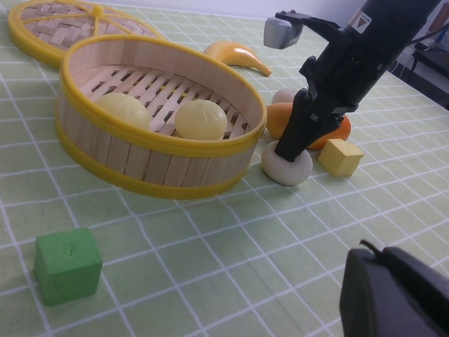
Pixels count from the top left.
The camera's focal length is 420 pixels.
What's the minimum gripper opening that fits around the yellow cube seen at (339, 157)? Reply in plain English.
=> The span of the yellow cube seen at (339, 157) from edge to edge is 4.7 centimeters.
